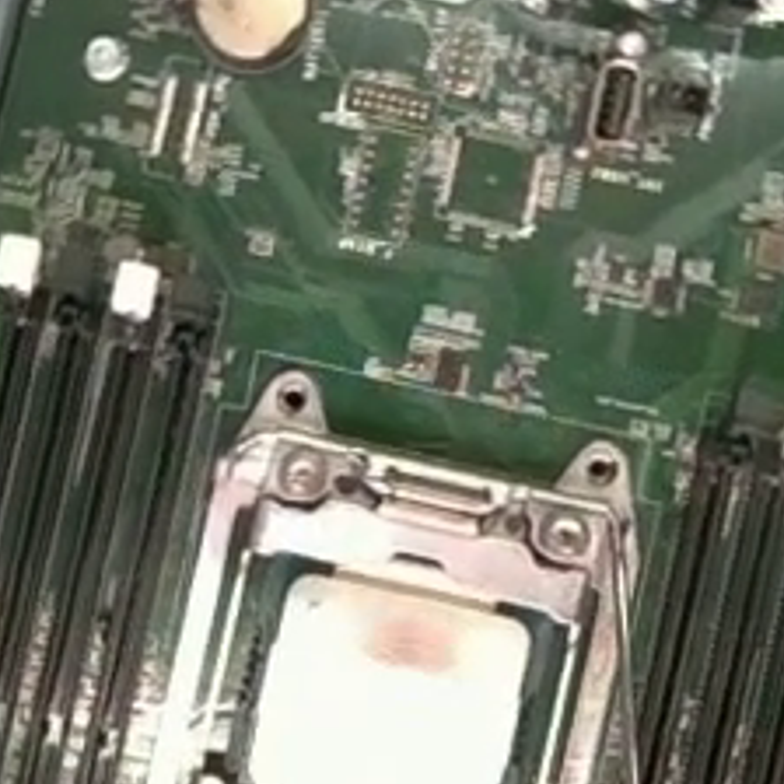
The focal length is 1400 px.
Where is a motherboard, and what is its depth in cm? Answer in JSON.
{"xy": [491, 166], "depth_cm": 24.7}
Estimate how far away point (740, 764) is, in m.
0.240
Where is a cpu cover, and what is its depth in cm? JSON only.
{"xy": [425, 512], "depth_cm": 24.0}
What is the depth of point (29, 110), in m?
0.250
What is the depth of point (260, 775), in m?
0.238
